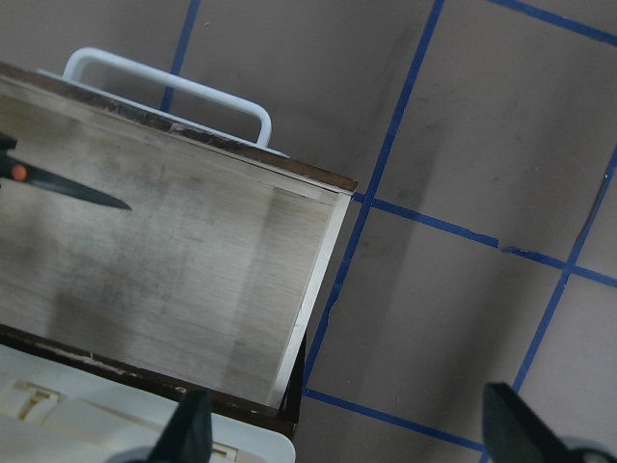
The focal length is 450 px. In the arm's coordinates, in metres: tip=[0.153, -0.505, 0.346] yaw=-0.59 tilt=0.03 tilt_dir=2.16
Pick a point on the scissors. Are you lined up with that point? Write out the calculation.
Scissors: pixel (13, 169)
Where the gripper would land: (331, 254)
Error right in the image ≈ -0.220 m
Error up in the image ≈ 0.095 m
Image right, in the arm's axes = (cos(yaw), sin(yaw)) = (cos(-0.59), sin(-0.59)) = (0.831, -0.556)
Image up, in the arm's axes = (-sin(yaw), cos(yaw)) = (0.556, 0.831)
Move = error right × image right + error up × image up = -0.220 × (0.831, -0.556) + 0.095 × (0.556, 0.831) = (-0.130, 0.201) m
New position = tip + move = (0.153, -0.505) + (-0.130, 0.201) = (0.023, -0.304) m
Distance to move = √((-0.130)² + 0.201²) = 0.239 m
Lined up (within 0.02 m)? 0.239 ≥ 0.02, so no
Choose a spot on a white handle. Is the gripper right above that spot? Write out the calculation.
White handle: pixel (87, 55)
Where the gripper would land: (331, 254)
Error right in the image ≈ -0.190 m
Error up in the image ≈ 0.185 m
Image right, in the arm's axes = (cos(yaw), sin(yaw)) = (cos(-0.59), sin(-0.59)) = (0.831, -0.556)
Image up, in the arm's axes = (-sin(yaw), cos(yaw)) = (0.556, 0.831)
Move = error right × image right + error up × image up = -0.190 × (0.831, -0.556) + 0.185 × (0.556, 0.831) = (-0.055, 0.259) m
New position = tip + move = (0.153, -0.505) + (-0.055, 0.259) = (0.098, -0.246) m
Distance to move = √((-0.055)² + 0.259²) = 0.265 m
Lined up (within 0.02 m)? 0.265 ≥ 0.02, so no
